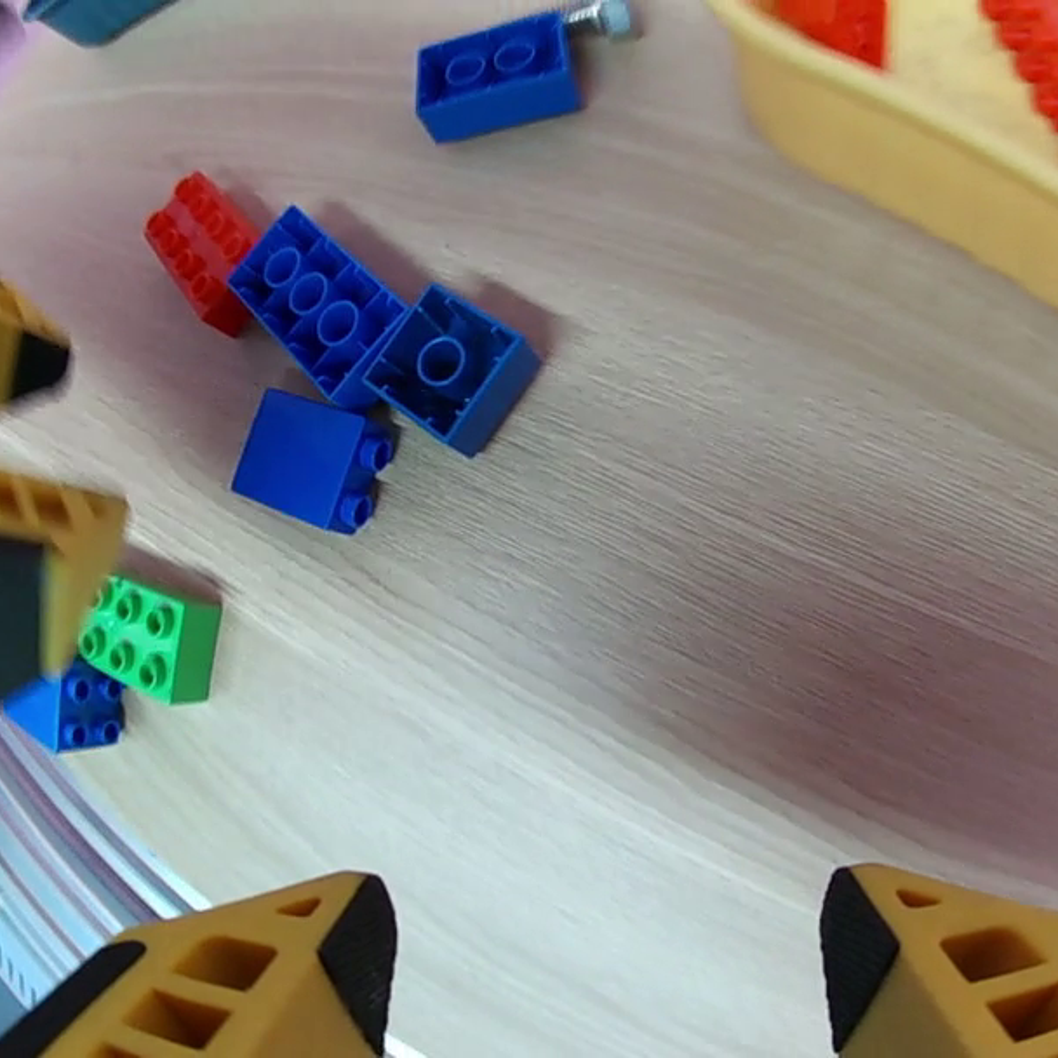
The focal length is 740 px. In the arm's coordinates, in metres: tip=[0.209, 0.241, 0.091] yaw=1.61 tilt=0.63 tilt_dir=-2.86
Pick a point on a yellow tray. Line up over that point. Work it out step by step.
Yellow tray: pixel (938, 138)
Going straight down, the gripper lands at: (668, 791)
Gap right in the image ≈ 0.065 m
Gap up in the image ≈ 0.136 m
Image right, in the arm's axes = (cos(yaw), sin(yaw)) = (cos(1.61), sin(1.61)) = (-0.039, 0.999)
Image up, in the arm's axes = (-sin(yaw), cos(yaw)) = (-0.999, -0.039)
Move = gap right × image right + gap up × image up = 0.065 × (-0.039, 0.999) + 0.136 × (-0.999, -0.039) = (-0.138, 0.060) m
New position = tip + move = (0.209, 0.241) + (-0.138, 0.060) = (0.071, 0.301) m
Distance to move = √((-0.138)² + 0.060²) = 0.150 m
Lined up already (within 0.02 m)? 0.150 ≥ 0.02, so no
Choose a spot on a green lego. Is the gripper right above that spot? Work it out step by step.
Green lego: pixel (147, 637)
Going straight down, the gripper lands at: (668, 791)
Gap right in the image ≈ -0.153 m
Gap up in the image ≈ 0.036 m
Image right, in the arm's axes = (cos(yaw), sin(yaw)) = (cos(1.61), sin(1.61)) = (-0.039, 0.999)
Image up, in the arm's axes = (-sin(yaw), cos(yaw)) = (-0.999, -0.039)
Move = gap right × image right + gap up × image up = -0.153 × (-0.039, 0.999) + 0.036 × (-0.999, -0.039) = (-0.030, -0.154) m
New position = tip + move = (0.209, 0.241) + (-0.030, -0.154) = (0.179, 0.087) m
Distance to move = √((-0.030)² + (-0.154)²) = 0.157 m
Lined up (within 0.02 m)? 0.157 ≥ 0.02, so no
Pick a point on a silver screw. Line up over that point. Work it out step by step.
Silver screw: pixel (609, 20)
Going straight down, the gripper lands at: (668, 791)
Gap right in the image ≈ -0.008 m
Gap up in the image ≈ 0.225 m
Image right, in the arm's axes = (cos(yaw), sin(yaw)) = (cos(1.61), sin(1.61)) = (-0.039, 0.999)
Image up, in the arm's axes = (-sin(yaw), cos(yaw)) = (-0.999, -0.039)
Move = gap right × image right + gap up × image up = -0.008 × (-0.039, 0.999) + 0.225 × (-0.999, -0.039) = (-0.224, -0.017) m
New position = tip + move = (0.209, 0.241) + (-0.224, -0.017) = (-0.015, 0.224) m
Distance to move = √((-0.224)² + (-0.017)²) = 0.225 m
Lined up already (within 0.02 m)? 0.225 ≥ 0.02, so no
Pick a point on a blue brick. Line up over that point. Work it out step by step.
Blue brick: pixel (495, 79)
Going straight down, the gripper lands at: (668, 791)
Gap right in the image ≈ -0.045 m
Gap up in the image ≈ 0.206 m
Image right, in the arm's axes = (cos(yaw), sin(yaw)) = (cos(1.61), sin(1.61)) = (-0.039, 0.999)
Image up, in the arm's axes = (-sin(yaw), cos(yaw)) = (-0.999, -0.039)
Move = gap right × image right + gap up × image up = -0.045 × (-0.039, 0.999) + 0.206 × (-0.999, -0.039) = (-0.204, -0.053) m
New position = tip + move = (0.209, 0.241) + (-0.204, -0.053) = (0.005, 0.188) m
Distance to move = √((-0.204)² + (-0.053)²) = 0.211 m
Lined up already (within 0.02 m)? 0.211 ≥ 0.02, so no
